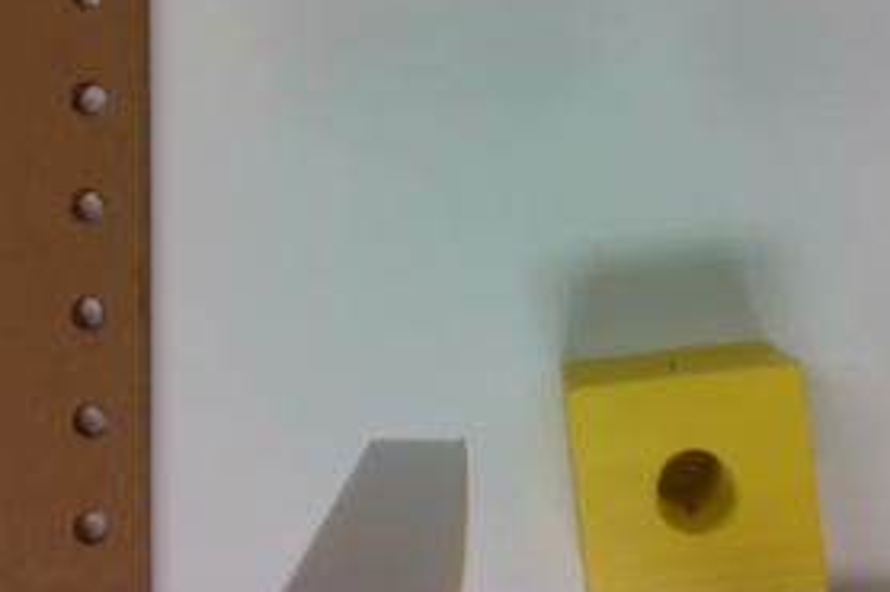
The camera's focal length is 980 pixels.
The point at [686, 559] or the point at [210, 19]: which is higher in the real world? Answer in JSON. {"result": "point at [686, 559]"}
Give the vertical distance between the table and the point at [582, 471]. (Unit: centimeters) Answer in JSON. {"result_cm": 2.8}
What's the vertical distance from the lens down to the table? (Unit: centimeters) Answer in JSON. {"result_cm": 23.6}
